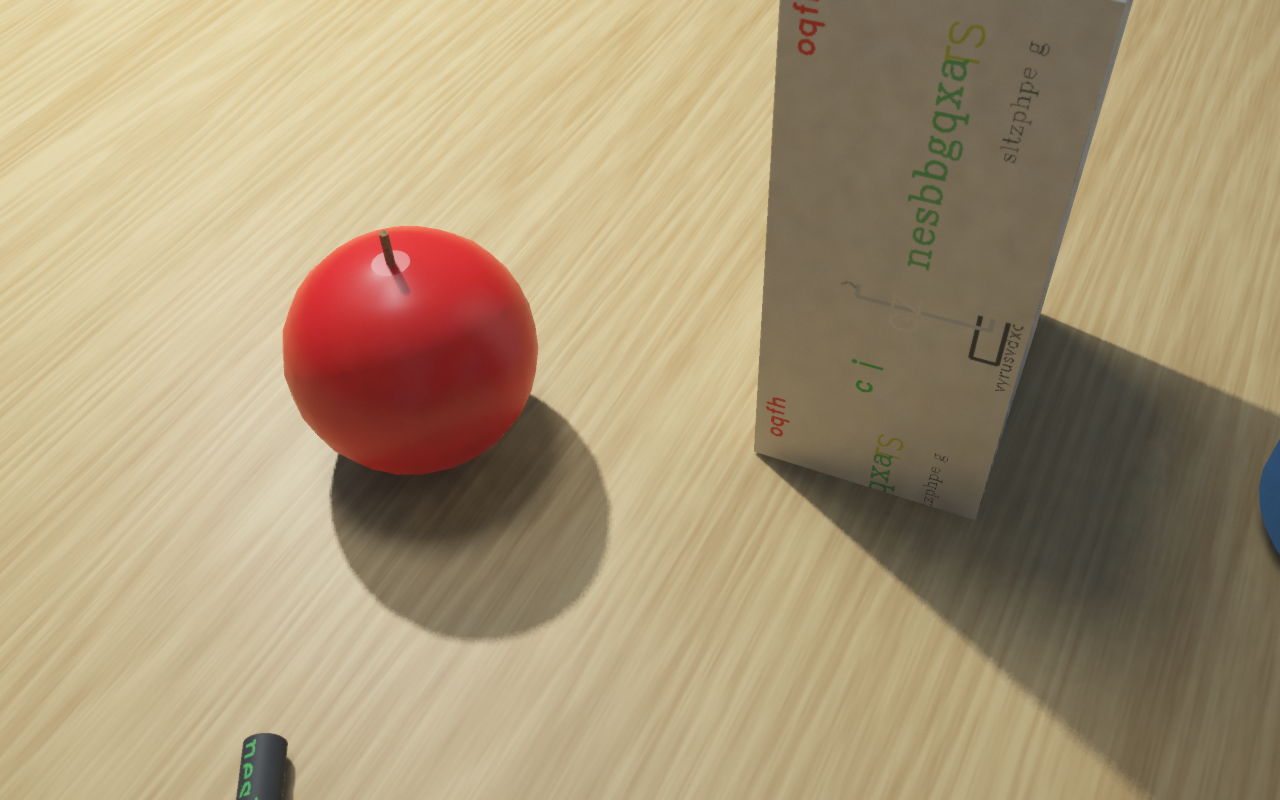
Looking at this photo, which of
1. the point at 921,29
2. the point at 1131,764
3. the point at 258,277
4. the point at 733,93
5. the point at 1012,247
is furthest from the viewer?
the point at 733,93

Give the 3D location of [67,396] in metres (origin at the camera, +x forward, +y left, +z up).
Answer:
(0.378, 0.182, 0.001)

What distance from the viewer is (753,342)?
384 mm

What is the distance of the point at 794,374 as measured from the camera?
322 mm

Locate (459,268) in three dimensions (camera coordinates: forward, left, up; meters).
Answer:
(0.319, 0.048, 0.035)

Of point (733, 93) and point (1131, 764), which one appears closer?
point (1131, 764)

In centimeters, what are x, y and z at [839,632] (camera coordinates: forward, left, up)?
(31.1, -5.2, -6.1)

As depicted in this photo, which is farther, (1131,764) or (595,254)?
(595,254)

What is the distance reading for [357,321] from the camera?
1.007 ft

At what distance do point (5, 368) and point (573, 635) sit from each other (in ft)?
0.71

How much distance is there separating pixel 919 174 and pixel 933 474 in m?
0.10

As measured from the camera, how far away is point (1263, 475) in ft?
1.08

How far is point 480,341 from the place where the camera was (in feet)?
1.03

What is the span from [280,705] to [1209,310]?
308 millimetres

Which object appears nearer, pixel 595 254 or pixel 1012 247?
pixel 1012 247

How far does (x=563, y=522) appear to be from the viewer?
1.109 feet

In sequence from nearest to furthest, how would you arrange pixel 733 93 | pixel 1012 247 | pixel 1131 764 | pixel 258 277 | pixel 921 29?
pixel 921 29 → pixel 1012 247 → pixel 1131 764 → pixel 258 277 → pixel 733 93

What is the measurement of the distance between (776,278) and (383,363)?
103 mm

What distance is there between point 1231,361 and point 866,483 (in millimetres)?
128

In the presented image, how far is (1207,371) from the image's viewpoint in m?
0.37

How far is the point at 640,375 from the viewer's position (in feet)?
1.23

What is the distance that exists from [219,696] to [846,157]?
0.20 metres

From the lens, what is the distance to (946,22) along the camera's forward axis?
0.765 ft
